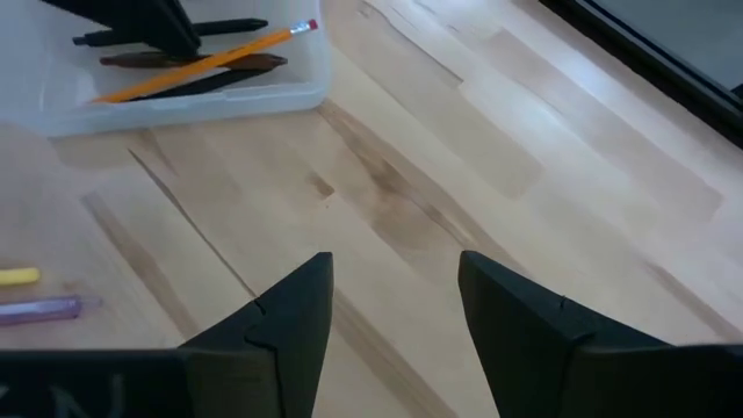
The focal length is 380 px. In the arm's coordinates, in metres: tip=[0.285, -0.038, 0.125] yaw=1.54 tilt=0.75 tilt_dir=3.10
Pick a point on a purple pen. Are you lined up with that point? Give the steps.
Purple pen: pixel (55, 308)
Going straight down, the gripper lands at: (384, 324)
Gap right in the image ~ -0.203 m
Gap up in the image ~ 0.005 m
Image right, in the arm's axes = (cos(yaw), sin(yaw)) = (cos(1.54), sin(1.54)) = (0.031, 1.000)
Image up, in the arm's axes = (-sin(yaw), cos(yaw)) = (-1.000, 0.031)
Move = gap right * image right + gap up * image up = -0.203 * (0.031, 1.000) + 0.005 * (-1.000, 0.031) = (-0.011, -0.203) m
Goal = tip + move = (0.285, -0.038) + (-0.011, -0.203) = (0.274, -0.241) m
Distance to move = sqrt((-0.011)**2 + (-0.203)**2) = 0.203 m
Lined up (within 0.02 m)? 0.203 >= 0.02, so no
